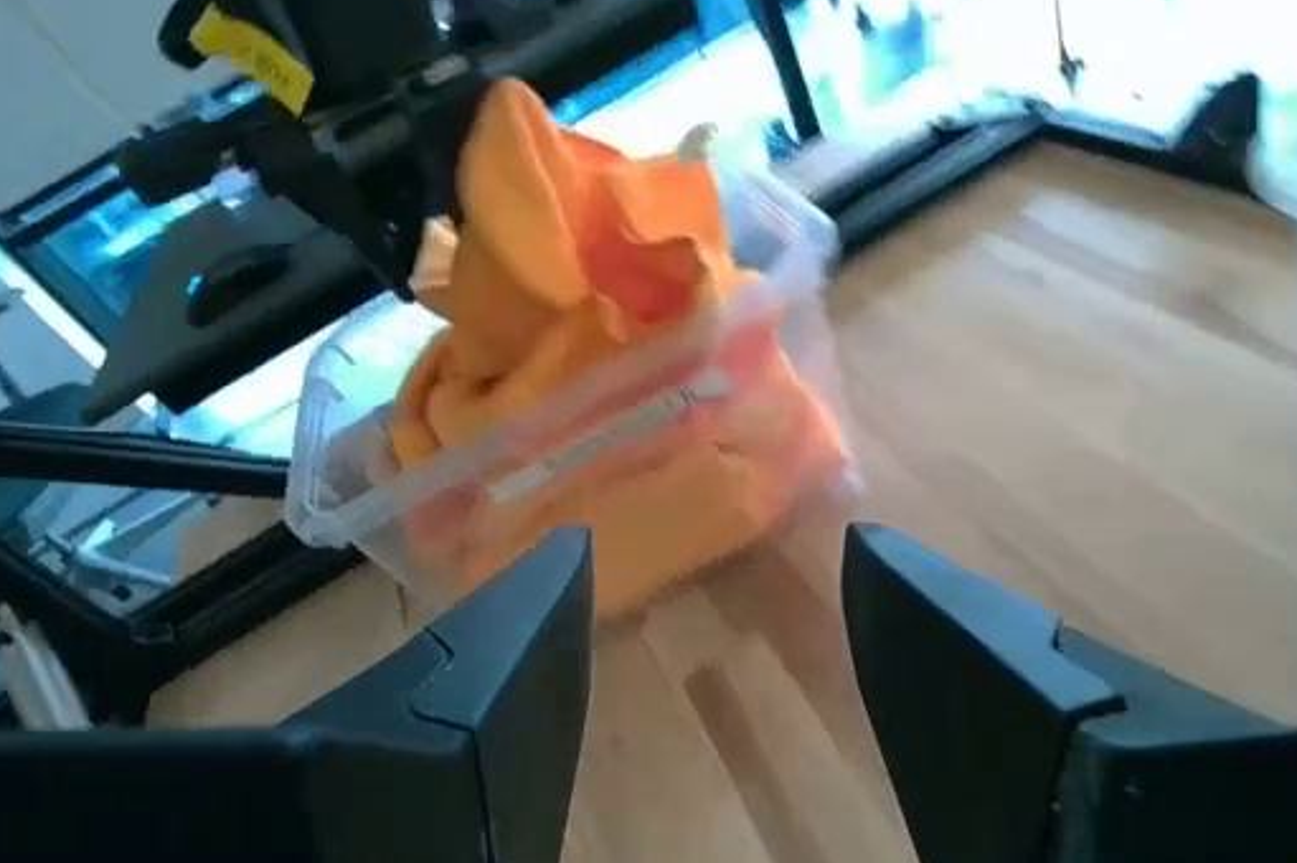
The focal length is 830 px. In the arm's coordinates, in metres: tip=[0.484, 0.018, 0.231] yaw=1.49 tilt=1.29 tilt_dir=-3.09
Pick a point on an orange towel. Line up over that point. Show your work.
Orange towel: at (564, 201)
Going straight down, the gripper lands: below the picture
Offset right in the picture: about -0.070 m
Offset up in the picture: about 0.255 m
Picture right, in the arm's axes = (cos(yaw), sin(yaw)) = (cos(1.49), sin(1.49)) = (0.081, 0.997)
Picture up, in the arm's axes = (-sin(yaw), cos(yaw)) = (-0.997, 0.081)
Move = offset right * picture right + offset up * picture up = -0.070 * (0.081, 0.997) + 0.255 * (-0.997, 0.081) = (-0.260, -0.049) m
Goal = tip + move = (0.484, 0.018) + (-0.260, -0.049) = (0.224, -0.031) m
Distance to move = sqrt((-0.260)^2 + (-0.049)^2) = 0.265 m
Already lined up (within 0.02 m)? 0.265 >= 0.02, so no
